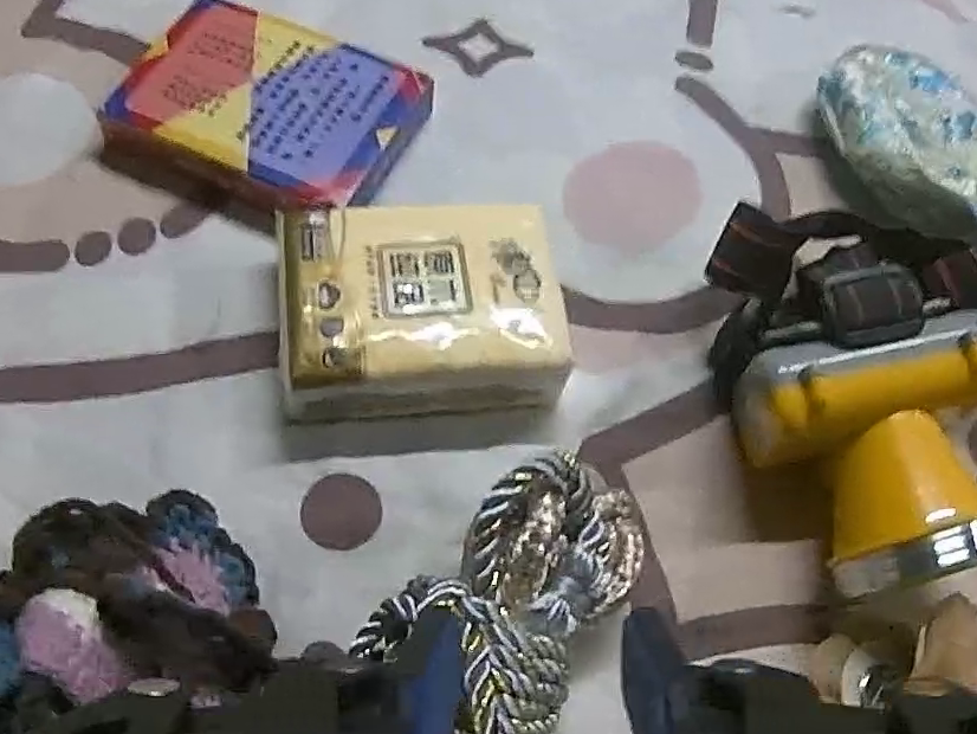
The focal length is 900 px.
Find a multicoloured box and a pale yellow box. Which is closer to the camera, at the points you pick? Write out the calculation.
Multicoloured box: at (310, 128), depth ~ 26.3 cm
Pale yellow box: at (409, 310), depth ~ 23.5 cm
Compare the depths: 23.5 < 26.3
Closer to the camera: pale yellow box
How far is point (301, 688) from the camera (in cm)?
9.7
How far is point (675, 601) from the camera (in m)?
0.250
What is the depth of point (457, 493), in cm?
25.0
